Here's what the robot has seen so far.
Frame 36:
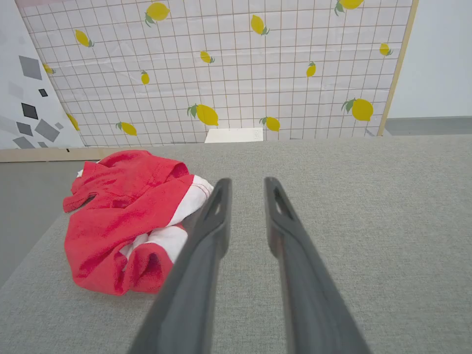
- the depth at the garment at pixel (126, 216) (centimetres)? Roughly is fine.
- approx. 25 centimetres
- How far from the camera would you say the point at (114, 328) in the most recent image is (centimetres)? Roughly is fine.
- approx. 22 centimetres
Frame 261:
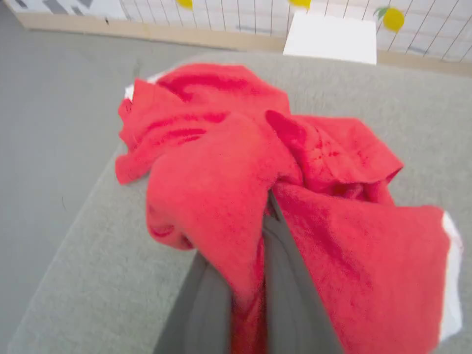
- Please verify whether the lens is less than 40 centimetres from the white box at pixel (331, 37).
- no
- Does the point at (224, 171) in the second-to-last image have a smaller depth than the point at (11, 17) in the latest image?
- yes
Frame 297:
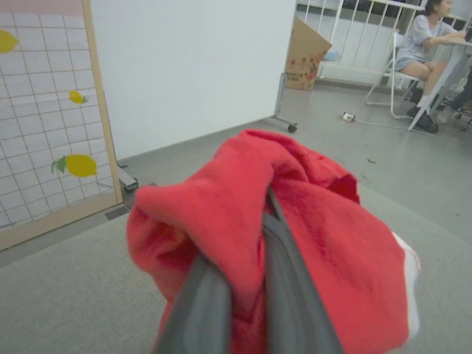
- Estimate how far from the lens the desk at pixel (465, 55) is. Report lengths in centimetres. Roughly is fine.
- approx. 189 centimetres
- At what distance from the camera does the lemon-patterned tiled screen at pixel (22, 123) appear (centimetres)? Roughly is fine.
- approx. 59 centimetres
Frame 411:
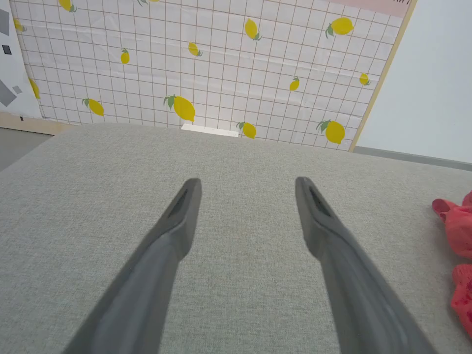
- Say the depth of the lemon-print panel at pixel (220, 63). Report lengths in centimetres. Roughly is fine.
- approx. 83 centimetres
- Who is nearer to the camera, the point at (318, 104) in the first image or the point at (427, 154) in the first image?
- the point at (427, 154) in the first image
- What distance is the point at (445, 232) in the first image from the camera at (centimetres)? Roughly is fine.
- approx. 26 centimetres
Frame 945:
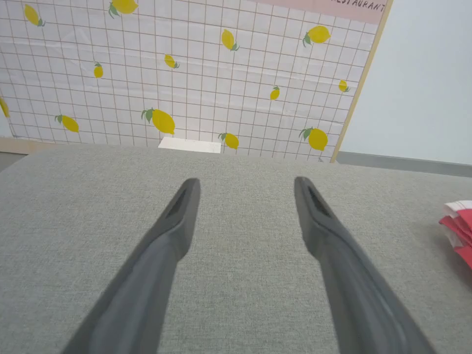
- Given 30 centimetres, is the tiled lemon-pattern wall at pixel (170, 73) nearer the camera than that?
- no
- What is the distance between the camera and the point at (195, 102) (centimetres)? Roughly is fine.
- approx. 86 centimetres
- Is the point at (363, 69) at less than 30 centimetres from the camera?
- no
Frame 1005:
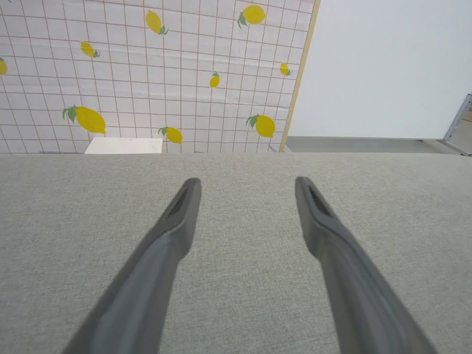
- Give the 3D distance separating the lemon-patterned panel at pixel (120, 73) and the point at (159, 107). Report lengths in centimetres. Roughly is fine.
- approx. 15 centimetres
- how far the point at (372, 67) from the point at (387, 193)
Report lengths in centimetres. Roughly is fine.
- approx. 98 centimetres
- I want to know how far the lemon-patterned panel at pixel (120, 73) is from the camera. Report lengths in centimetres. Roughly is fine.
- approx. 72 centimetres
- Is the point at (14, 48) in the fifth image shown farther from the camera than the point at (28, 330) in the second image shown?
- yes
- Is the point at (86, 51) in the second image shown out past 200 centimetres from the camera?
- no
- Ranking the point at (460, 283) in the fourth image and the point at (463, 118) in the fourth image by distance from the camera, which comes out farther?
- the point at (463, 118) in the fourth image
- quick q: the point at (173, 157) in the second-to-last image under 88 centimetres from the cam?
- yes
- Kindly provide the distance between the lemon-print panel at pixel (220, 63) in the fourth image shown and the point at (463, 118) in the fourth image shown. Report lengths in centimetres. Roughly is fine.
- approx. 115 centimetres
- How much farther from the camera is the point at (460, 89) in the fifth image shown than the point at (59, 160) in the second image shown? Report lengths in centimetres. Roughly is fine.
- 33 centimetres
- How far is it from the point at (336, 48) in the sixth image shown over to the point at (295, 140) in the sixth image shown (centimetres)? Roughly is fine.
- approx. 44 centimetres
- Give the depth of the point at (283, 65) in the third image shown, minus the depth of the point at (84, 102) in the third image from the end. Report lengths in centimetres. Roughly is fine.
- 59 centimetres
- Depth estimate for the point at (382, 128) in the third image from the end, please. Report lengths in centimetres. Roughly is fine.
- approx. 112 centimetres
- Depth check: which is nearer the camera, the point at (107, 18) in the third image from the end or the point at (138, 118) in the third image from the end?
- the point at (107, 18) in the third image from the end
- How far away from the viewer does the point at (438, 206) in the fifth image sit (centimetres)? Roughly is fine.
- approx. 36 centimetres
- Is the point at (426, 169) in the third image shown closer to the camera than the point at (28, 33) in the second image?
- no
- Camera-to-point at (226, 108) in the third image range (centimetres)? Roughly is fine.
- approx. 134 centimetres
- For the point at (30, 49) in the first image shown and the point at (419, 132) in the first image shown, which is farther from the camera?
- the point at (419, 132) in the first image shown
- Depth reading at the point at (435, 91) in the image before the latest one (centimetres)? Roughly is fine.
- approx. 104 centimetres
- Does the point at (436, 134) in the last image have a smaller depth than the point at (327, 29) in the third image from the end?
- no
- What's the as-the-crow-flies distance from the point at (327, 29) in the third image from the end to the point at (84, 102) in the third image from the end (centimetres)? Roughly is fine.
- approx. 92 centimetres
